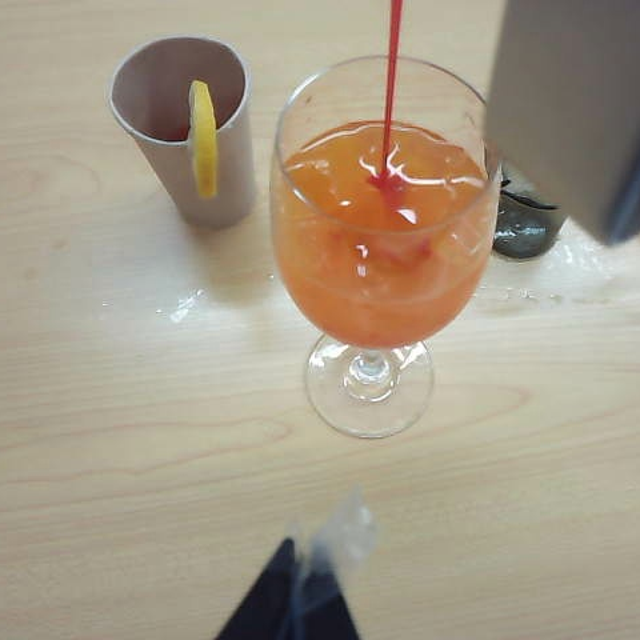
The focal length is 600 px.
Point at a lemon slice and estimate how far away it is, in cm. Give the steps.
Location: (204, 132)
Endpoints: (202, 82), (202, 196)
Size in the image = 196 − 82 = 114 px
Actual size ≈ 5.2 cm
Distance = focal length × actual size / size in the image = 600 × 5.2 / 114 = 27.4 cm
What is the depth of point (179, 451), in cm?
33.1
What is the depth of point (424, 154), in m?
0.195
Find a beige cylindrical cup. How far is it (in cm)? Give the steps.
Location: (151, 83)
Endpoints: (176, 36), (186, 218)
Size in the image = √((186 − 176)² + (218 − 36)²) = 182 px
Actual size ≈ 10.3 cm
Distance = focal length × actual size / size in the image = 600 × 10.3 / 182 = 34.0 cm
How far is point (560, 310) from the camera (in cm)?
36.9
